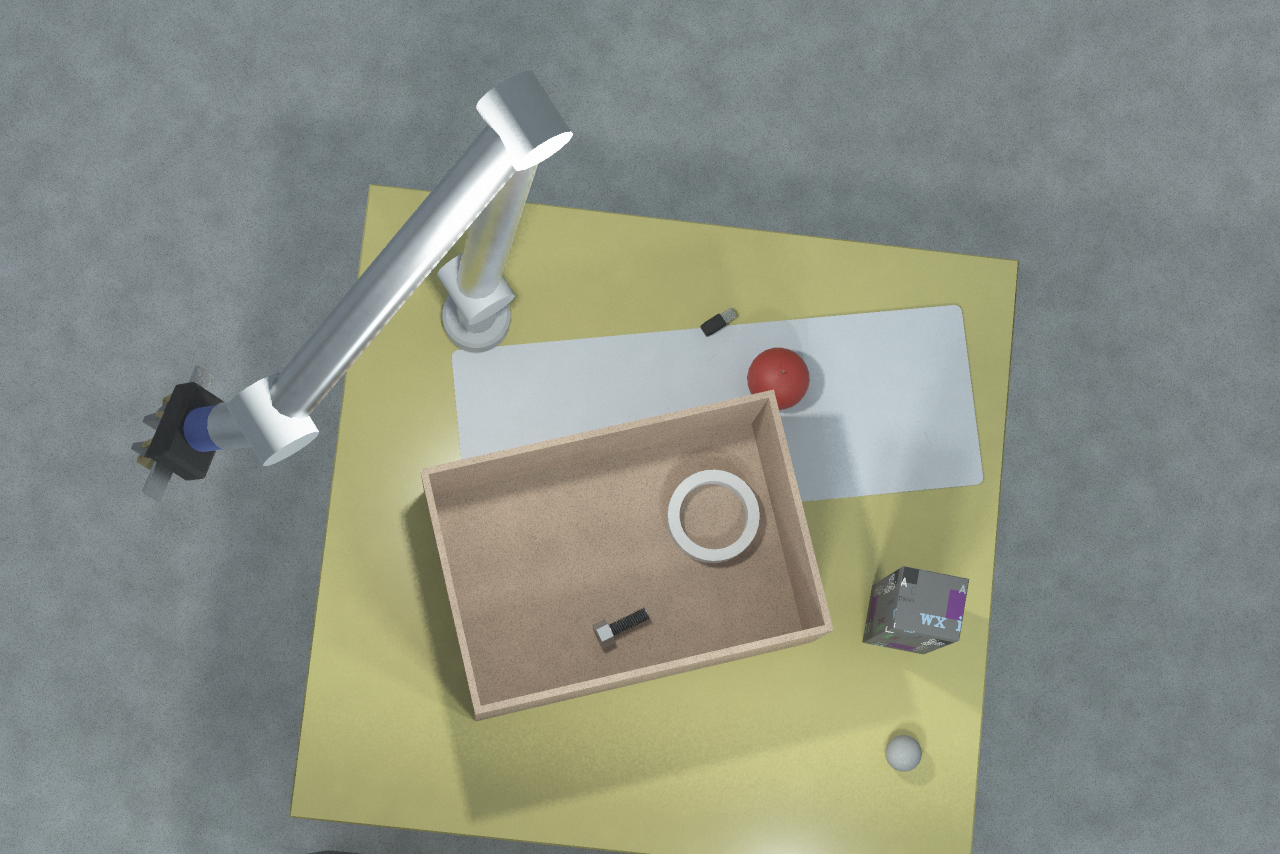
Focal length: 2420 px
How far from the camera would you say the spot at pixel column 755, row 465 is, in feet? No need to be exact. 9 ft
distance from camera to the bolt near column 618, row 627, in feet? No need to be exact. 9 ft
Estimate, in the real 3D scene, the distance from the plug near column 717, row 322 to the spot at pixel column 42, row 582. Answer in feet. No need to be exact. 4 ft
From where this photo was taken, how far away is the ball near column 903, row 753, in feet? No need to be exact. 9 ft
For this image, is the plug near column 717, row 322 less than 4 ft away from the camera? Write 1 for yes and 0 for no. 0
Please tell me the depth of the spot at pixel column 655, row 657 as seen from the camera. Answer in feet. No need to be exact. 9 ft
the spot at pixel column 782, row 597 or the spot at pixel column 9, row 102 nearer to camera The spot at pixel column 782, row 597
